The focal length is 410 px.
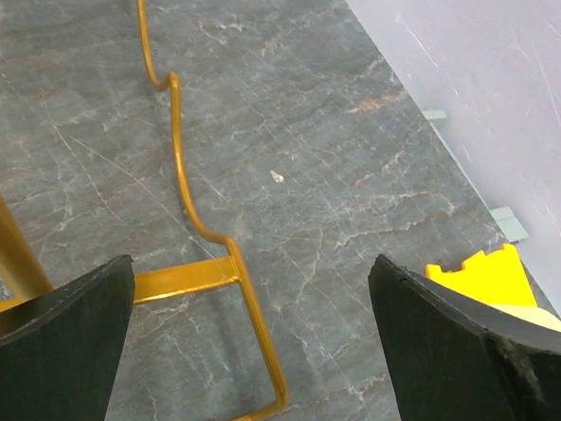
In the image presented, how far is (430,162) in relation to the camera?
0.314m

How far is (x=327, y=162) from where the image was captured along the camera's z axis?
0.283 metres

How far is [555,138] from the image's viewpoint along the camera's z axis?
29.9cm

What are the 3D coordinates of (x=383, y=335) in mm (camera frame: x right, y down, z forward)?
(33, 41, 135)

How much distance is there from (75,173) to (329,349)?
0.168 metres

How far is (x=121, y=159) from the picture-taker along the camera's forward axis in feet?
0.772

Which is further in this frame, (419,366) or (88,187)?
(88,187)

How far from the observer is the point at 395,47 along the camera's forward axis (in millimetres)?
411

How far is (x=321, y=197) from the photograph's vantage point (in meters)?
0.265

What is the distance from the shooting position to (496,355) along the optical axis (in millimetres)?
73

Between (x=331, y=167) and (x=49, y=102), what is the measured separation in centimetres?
18.3

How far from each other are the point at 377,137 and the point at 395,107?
0.142 feet

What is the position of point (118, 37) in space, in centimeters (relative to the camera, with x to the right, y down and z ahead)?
(-11.7, -12.5, 28.9)

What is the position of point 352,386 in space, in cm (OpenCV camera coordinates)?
(3.6, 8.8, 20.5)

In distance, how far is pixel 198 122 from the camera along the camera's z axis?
0.267 m

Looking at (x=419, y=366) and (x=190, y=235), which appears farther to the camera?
(x=190, y=235)

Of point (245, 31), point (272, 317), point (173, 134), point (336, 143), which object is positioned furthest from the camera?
point (245, 31)

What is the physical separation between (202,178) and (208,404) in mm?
125

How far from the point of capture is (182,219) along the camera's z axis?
0.743ft

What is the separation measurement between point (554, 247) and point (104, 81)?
33.9cm

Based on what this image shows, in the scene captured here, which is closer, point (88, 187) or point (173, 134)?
point (88, 187)

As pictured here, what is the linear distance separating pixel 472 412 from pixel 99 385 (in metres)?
0.094

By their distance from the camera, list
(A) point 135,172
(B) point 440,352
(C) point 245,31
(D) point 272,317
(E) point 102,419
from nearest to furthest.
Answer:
1. (B) point 440,352
2. (E) point 102,419
3. (D) point 272,317
4. (A) point 135,172
5. (C) point 245,31
